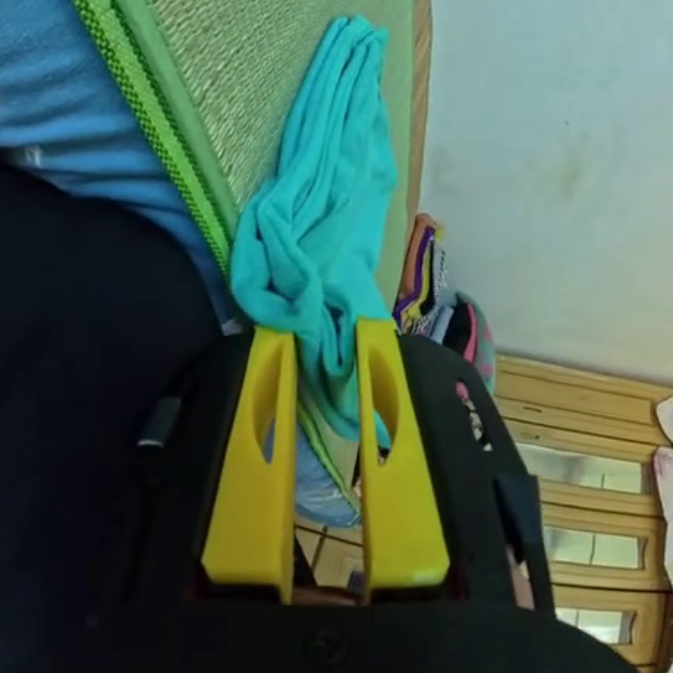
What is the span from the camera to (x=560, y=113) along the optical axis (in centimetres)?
149.7

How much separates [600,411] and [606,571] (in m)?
1.187

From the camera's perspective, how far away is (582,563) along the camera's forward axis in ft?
7.598

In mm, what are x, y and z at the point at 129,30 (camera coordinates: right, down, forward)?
(-104, -156, 161)

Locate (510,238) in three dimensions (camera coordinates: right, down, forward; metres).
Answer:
(0.981, -0.551, 2.179)

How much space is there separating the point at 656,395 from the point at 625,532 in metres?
1.133

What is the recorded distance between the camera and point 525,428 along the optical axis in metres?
2.785

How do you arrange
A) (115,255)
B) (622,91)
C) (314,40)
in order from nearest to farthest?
(115,255)
(314,40)
(622,91)

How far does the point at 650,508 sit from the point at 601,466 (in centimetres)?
51.6

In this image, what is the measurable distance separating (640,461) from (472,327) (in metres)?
1.747

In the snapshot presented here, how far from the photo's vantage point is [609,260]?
6.738ft

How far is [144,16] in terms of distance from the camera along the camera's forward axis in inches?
6.38

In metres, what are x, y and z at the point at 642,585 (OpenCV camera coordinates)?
(2.196, 1.768, 2.142)

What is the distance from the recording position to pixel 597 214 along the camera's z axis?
1.843m

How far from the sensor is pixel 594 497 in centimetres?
251.3

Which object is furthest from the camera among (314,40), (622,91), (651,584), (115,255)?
(651,584)

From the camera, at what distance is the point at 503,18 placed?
1250 millimetres

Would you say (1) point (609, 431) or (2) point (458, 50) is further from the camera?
(1) point (609, 431)

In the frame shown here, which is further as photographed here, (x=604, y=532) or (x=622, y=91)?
(x=604, y=532)

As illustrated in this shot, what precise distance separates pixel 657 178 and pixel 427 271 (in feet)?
4.135

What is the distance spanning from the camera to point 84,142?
20.7 cm

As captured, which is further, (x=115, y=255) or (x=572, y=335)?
(x=572, y=335)

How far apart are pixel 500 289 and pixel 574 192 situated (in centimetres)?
86.3
